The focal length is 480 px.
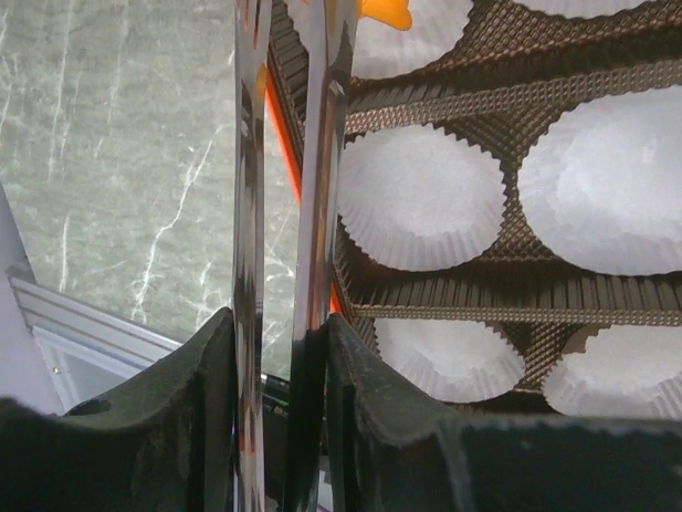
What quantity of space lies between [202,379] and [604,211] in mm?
212

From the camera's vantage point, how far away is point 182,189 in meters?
0.32

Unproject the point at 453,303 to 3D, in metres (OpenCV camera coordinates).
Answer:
(0.057, 0.024, 0.248)

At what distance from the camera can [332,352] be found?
0.355 feet

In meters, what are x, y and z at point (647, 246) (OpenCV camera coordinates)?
(0.140, -0.004, 0.228)

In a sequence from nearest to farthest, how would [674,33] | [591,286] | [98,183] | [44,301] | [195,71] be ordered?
1. [674,33]
2. [591,286]
3. [195,71]
4. [98,183]
5. [44,301]

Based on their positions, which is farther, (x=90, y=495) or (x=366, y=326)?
(x=366, y=326)

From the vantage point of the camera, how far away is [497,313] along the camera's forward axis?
23.7 centimetres

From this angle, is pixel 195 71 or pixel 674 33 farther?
pixel 195 71

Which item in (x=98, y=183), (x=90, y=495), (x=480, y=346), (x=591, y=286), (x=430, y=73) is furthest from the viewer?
(x=98, y=183)

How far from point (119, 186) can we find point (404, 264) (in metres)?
0.21

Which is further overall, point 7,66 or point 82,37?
point 7,66

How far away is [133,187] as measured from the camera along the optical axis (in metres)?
0.33

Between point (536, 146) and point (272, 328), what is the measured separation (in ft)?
0.77

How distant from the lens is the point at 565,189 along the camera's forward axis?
0.755 ft

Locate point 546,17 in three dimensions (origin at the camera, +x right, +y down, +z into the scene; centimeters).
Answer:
(7.9, -9.2, 19.1)

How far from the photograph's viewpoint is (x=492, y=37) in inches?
7.86

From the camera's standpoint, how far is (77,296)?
43.1 centimetres

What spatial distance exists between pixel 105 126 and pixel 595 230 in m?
0.29

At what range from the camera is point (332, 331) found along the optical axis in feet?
0.40

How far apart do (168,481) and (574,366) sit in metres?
0.28

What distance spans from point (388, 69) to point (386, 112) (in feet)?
0.10

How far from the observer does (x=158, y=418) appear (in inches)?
2.54
